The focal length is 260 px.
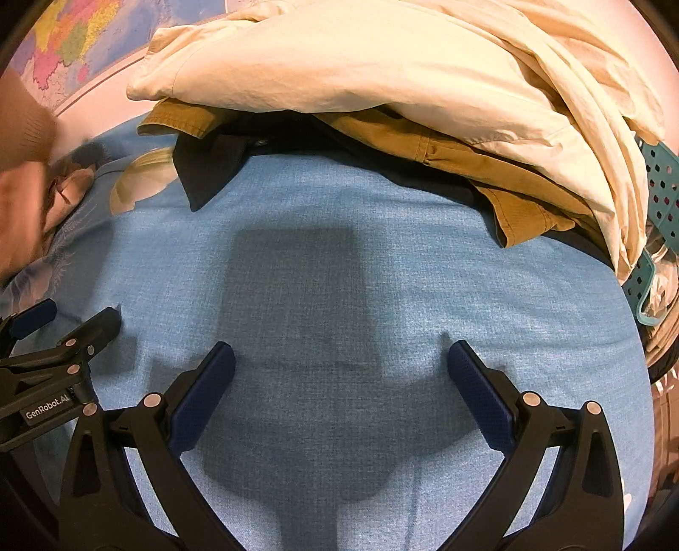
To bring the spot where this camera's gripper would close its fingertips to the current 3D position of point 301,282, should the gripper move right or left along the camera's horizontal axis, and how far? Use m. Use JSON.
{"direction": "left", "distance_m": 0.021}

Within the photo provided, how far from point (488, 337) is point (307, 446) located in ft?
0.33

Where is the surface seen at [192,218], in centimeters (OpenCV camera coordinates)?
(-11.0, -4.2, 17.2)

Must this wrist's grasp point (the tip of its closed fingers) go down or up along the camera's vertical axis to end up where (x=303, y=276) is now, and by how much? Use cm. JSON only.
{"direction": "up", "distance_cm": 3.5}

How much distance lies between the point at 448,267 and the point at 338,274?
0.06m

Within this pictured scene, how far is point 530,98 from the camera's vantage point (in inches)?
3.86

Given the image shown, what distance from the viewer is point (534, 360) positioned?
106 mm

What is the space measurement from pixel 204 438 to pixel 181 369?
0.122 ft

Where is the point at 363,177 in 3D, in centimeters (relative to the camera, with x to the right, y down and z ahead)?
(1.8, -7.4, 19.1)

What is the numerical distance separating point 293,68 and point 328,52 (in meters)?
0.02

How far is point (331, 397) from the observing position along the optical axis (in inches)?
4.07

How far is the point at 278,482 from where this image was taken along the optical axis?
0.263 feet

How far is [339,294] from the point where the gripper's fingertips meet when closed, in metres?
0.03

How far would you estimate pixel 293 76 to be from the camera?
10.9 centimetres

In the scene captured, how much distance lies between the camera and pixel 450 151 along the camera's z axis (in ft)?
0.44

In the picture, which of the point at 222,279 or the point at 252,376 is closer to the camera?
the point at 252,376

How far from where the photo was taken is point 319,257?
14.7 centimetres

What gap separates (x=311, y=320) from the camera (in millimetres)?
125

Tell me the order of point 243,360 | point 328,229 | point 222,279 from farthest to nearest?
point 328,229, point 222,279, point 243,360

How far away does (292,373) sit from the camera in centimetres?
10.9

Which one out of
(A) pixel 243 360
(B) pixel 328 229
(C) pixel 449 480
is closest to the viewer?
(C) pixel 449 480

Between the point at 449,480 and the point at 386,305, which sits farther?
the point at 386,305

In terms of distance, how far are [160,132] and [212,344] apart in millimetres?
175

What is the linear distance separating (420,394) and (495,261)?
9.6 cm

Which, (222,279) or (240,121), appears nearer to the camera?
(222,279)

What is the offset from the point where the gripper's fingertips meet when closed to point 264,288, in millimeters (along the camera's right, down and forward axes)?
(-41, -29, 7)

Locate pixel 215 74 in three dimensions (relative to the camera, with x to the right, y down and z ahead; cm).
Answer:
(-7.7, -12.4, 11.4)
